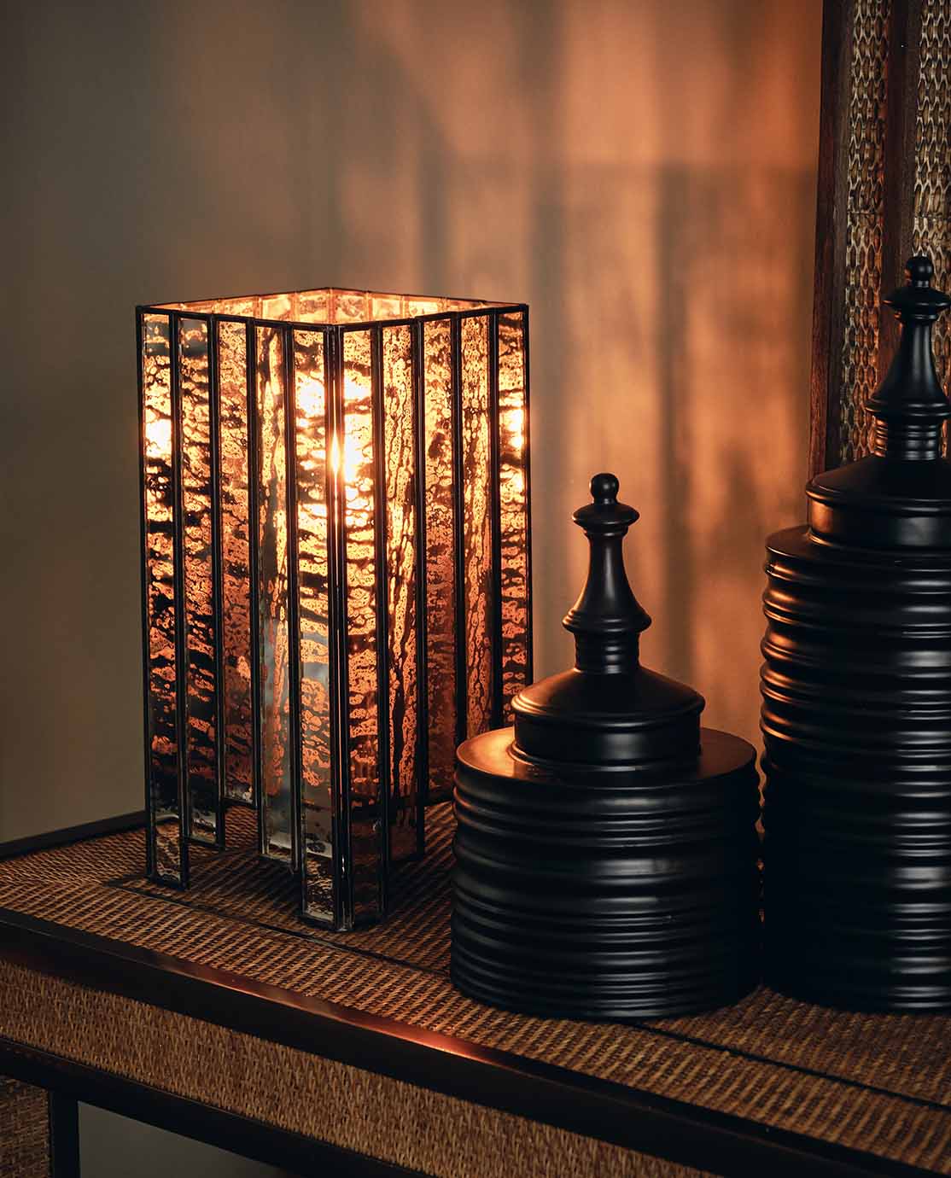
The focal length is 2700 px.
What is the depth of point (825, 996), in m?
1.390
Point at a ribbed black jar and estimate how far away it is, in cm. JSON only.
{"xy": [607, 828], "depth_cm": 134.9}
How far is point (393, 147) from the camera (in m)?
1.854
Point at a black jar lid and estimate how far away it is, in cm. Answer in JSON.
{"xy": [606, 669], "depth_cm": 138.8}
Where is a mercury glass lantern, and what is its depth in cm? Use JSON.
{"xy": [325, 571], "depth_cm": 146.6}
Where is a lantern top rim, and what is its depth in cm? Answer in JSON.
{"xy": [331, 307], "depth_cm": 161.1}
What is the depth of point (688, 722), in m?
1.384
